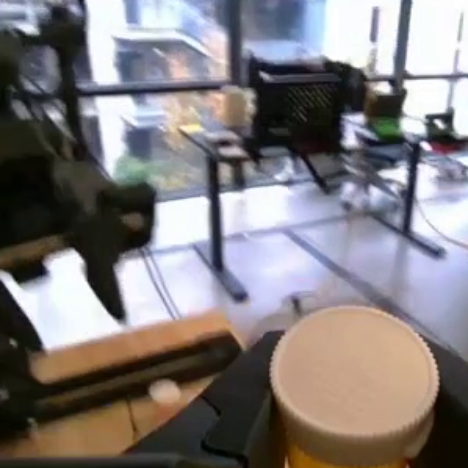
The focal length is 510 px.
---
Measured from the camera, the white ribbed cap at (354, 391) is 0.076 m away.
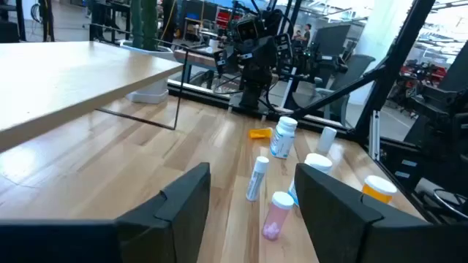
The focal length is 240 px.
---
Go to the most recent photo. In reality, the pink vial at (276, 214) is 0.022 m wide.
